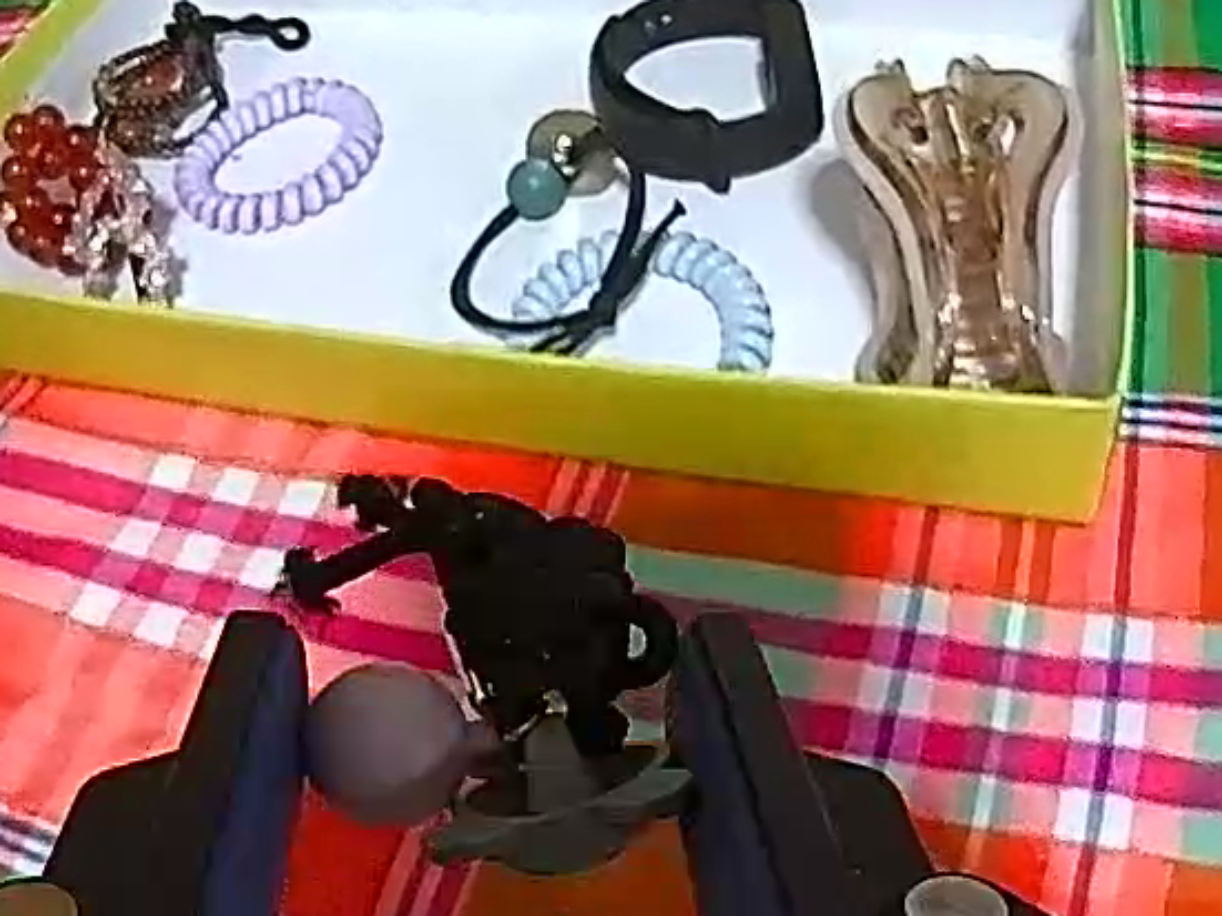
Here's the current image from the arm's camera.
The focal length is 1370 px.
For someone behind the camera facing the same way, is the jewelry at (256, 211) on their right-hand side?
(A) no
(B) yes
Answer: A
Facing the same way as the lens, would the jewelry be off to your left or right?
(A) left
(B) right
Answer: A
